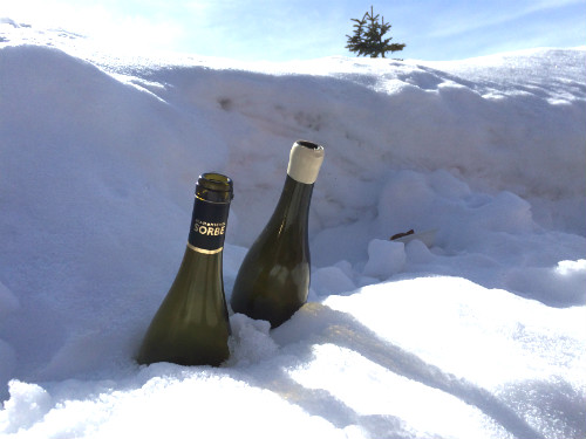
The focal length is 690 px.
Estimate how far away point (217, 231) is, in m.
0.566
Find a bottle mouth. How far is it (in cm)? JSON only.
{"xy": [215, 187], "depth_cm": 55.0}
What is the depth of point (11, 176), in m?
0.776
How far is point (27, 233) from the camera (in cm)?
72.6
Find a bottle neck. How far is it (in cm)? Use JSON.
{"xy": [208, 226], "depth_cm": 56.0}
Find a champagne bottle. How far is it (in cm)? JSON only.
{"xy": [197, 288], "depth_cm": 60.2}
